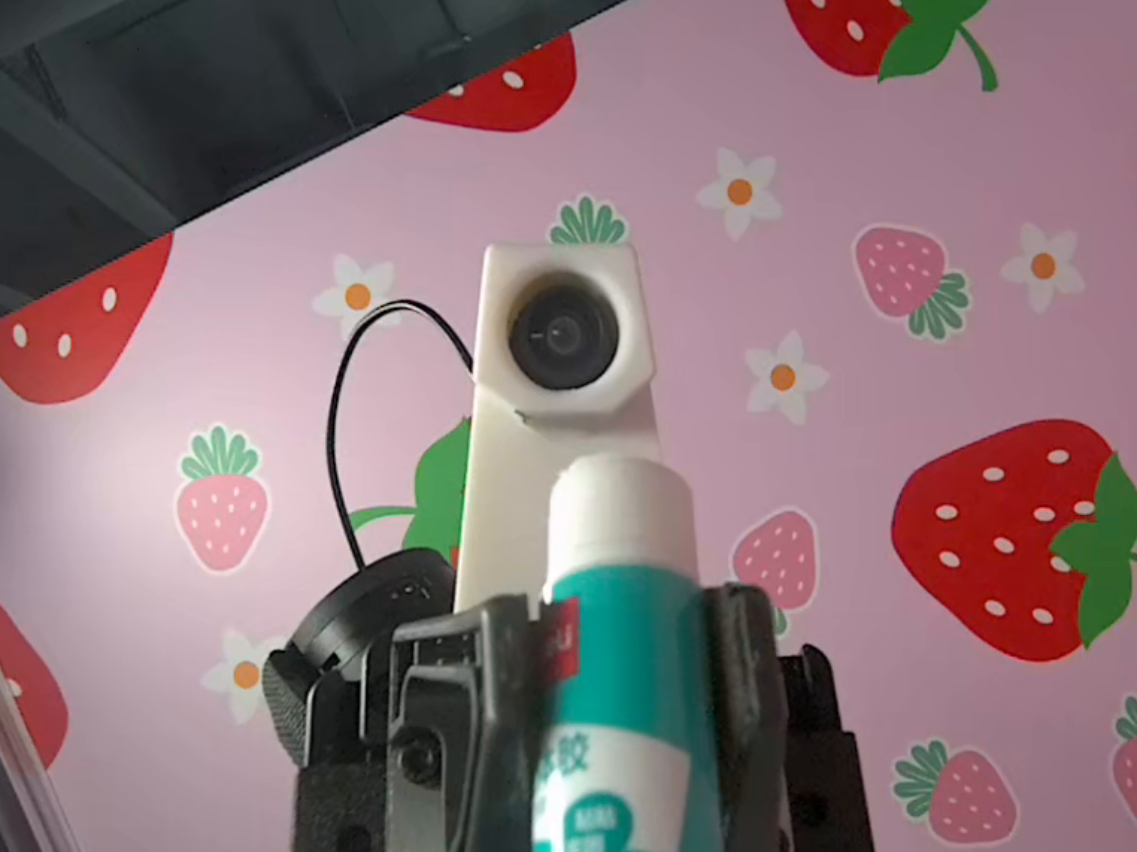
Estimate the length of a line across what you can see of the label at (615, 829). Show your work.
Actual span: about 1.9 cm
Endpoints: (533, 831), (720, 828)
Span in pixels = sqrt((720 - 533)^2 + (831 - 828)^2) = 187 px
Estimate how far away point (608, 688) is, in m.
0.11
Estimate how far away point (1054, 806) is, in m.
0.72
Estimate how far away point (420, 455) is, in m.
0.71
